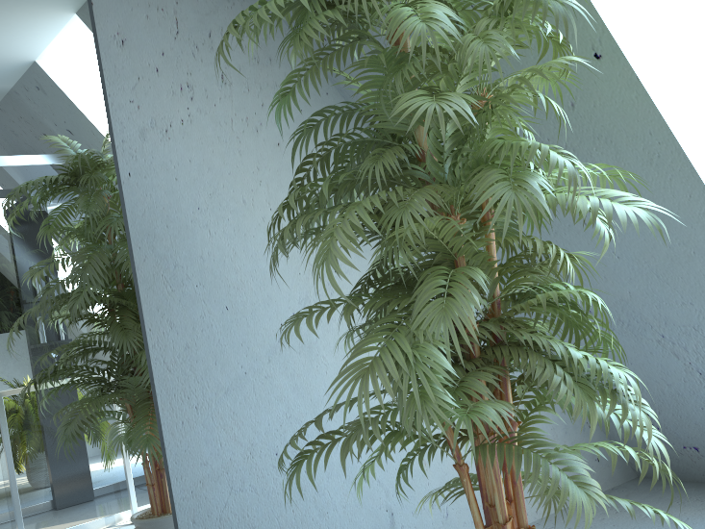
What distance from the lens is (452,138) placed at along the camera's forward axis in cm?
195

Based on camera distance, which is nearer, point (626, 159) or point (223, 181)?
point (626, 159)

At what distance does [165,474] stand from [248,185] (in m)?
0.99

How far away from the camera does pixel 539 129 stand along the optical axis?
2762 mm

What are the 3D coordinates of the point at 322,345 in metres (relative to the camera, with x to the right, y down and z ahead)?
(-0.11, 0.29, 3.02)

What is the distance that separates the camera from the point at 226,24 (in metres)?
2.96

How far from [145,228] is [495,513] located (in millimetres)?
1403

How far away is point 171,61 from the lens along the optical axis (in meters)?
2.83

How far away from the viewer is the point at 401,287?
214 cm

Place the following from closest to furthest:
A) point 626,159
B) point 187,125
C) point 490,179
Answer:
point 490,179
point 626,159
point 187,125

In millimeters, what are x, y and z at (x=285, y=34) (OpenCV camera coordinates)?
(-242, -830, 3099)

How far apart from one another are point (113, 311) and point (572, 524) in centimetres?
200

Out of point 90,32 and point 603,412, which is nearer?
point 603,412

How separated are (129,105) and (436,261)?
129cm

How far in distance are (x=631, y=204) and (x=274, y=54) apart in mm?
1720

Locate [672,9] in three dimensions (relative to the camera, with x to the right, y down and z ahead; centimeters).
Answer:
(95, -76, 255)

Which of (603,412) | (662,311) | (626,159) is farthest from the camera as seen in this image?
(662,311)

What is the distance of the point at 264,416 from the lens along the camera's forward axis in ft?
9.36

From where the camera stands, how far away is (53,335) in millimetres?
2507

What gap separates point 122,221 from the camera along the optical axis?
2.67 meters

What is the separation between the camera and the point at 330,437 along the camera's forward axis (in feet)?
6.40

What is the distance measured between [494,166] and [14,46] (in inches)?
62.6
